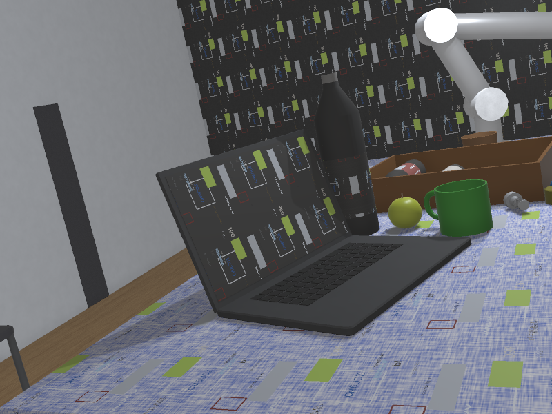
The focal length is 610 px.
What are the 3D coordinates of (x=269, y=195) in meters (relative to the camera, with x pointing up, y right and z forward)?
(0.019, -0.011, 1.025)

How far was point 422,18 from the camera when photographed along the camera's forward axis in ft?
5.313

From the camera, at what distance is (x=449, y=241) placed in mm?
979

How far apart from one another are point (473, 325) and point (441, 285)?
0.469 ft

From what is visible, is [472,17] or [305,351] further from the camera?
[472,17]

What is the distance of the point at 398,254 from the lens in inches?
38.06

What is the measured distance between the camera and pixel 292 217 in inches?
41.25

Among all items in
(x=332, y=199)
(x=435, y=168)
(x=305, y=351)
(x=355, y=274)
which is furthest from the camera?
(x=435, y=168)

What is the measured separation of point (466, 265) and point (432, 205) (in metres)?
0.382

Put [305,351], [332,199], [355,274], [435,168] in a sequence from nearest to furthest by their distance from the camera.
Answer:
1. [305,351]
2. [355,274]
3. [332,199]
4. [435,168]

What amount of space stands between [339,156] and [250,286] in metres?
0.327

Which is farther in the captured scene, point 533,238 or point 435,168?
point 435,168

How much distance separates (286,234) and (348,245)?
12.3cm

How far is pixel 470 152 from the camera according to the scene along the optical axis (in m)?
1.481

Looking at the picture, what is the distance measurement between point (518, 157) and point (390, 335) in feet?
2.880

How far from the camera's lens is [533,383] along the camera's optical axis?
555 mm

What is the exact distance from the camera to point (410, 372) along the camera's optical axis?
24.43 inches

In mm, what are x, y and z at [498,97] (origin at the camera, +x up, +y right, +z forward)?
(292, 594, 1626)

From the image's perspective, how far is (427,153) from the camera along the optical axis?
5.041 ft

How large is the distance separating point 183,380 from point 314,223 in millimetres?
447

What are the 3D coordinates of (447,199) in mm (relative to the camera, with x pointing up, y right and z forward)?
(12, 291, 1032)

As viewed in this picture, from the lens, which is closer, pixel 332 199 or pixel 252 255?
pixel 252 255

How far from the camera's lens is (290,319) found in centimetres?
79.5
